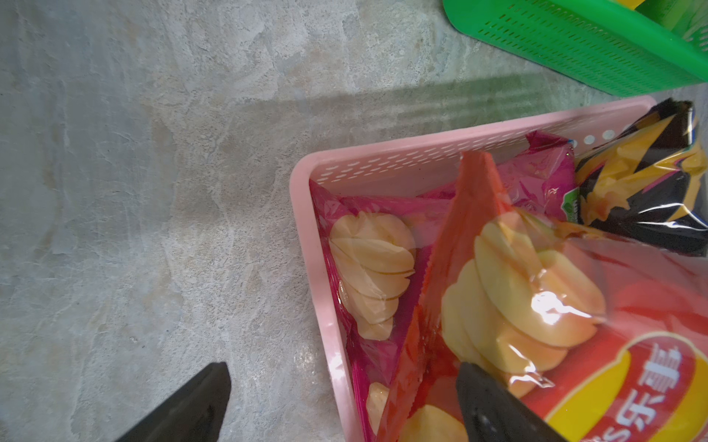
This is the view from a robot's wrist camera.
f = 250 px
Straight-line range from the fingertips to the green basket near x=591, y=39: 0.335 metres.
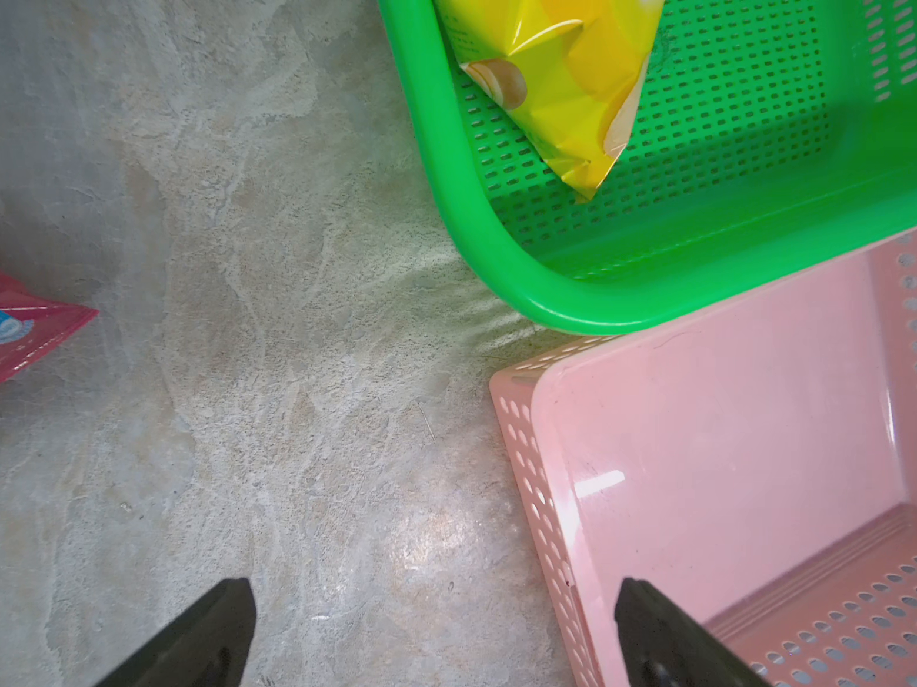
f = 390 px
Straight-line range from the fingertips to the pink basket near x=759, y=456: 0.289 metres.
